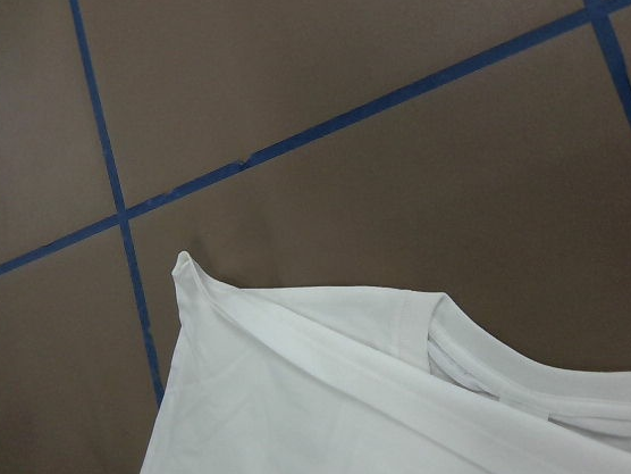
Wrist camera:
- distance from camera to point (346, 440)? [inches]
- 14.3 inches.
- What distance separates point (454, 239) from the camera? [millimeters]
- 346 millimeters.
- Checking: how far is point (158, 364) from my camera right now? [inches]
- 17.2 inches.
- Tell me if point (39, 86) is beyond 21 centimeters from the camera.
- Yep.
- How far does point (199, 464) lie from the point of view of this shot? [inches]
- 16.1 inches.
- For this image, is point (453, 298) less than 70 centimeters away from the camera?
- Yep.
